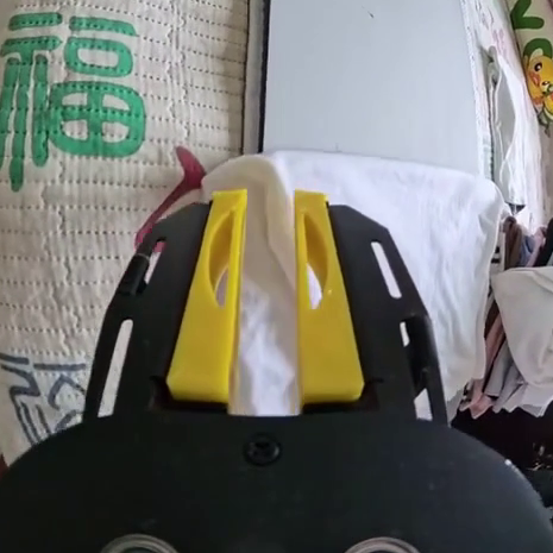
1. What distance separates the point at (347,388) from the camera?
6.9 centimeters
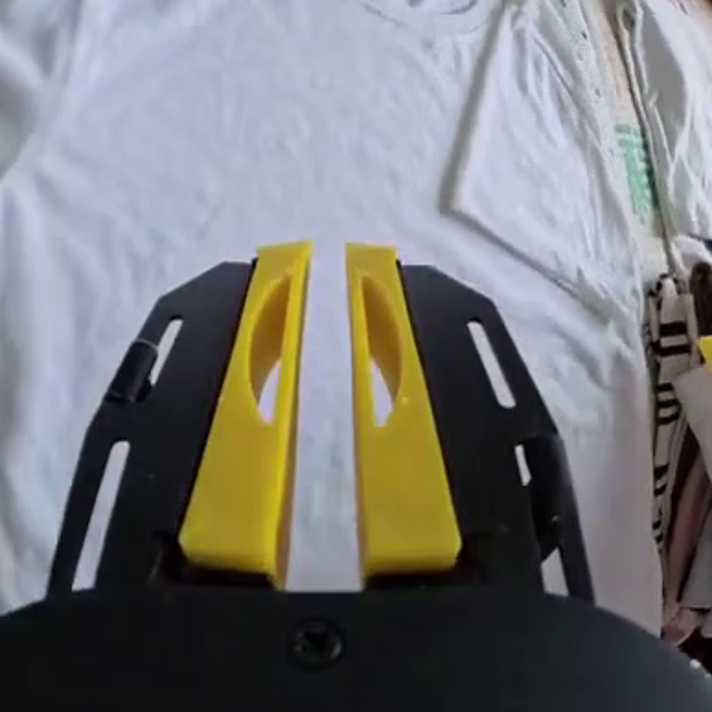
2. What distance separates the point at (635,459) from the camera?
39.5 centimeters
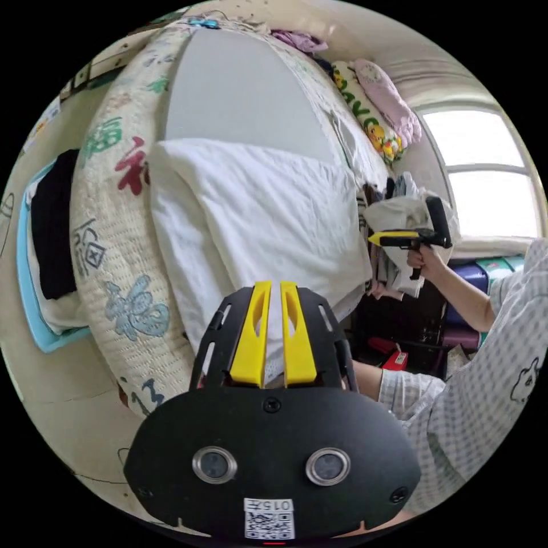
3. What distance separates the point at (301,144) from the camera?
28.7 centimeters
